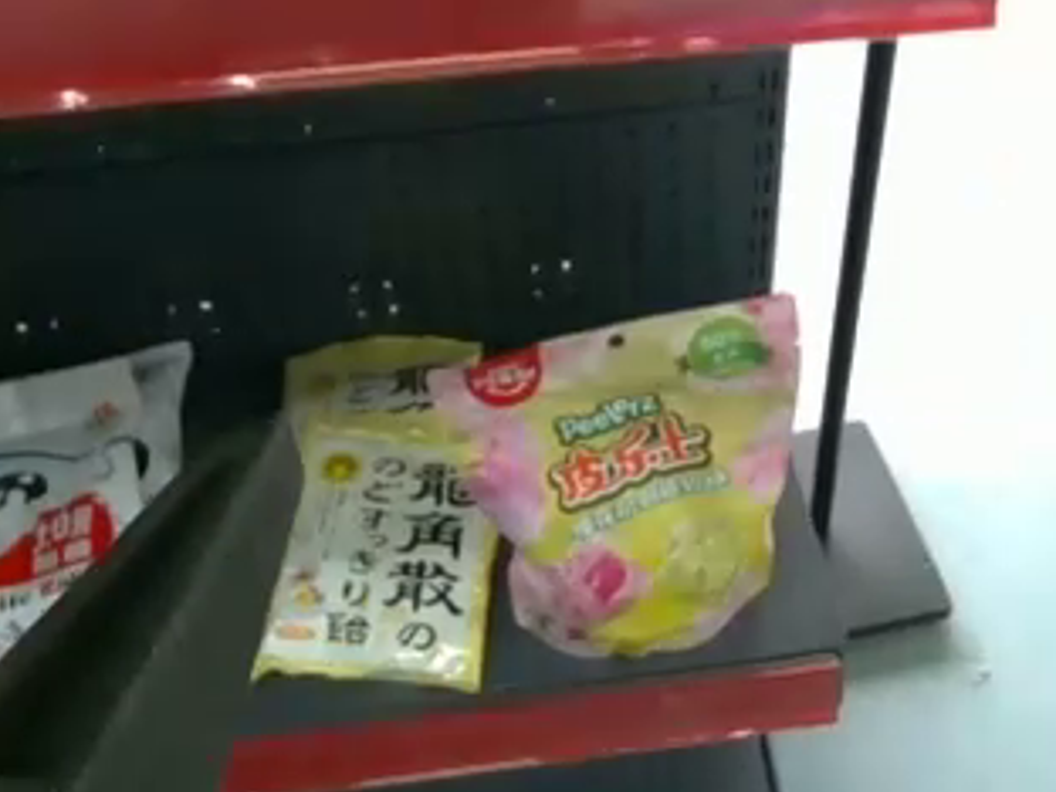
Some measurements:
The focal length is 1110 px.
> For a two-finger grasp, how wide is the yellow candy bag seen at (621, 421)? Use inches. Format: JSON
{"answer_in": 5.9}
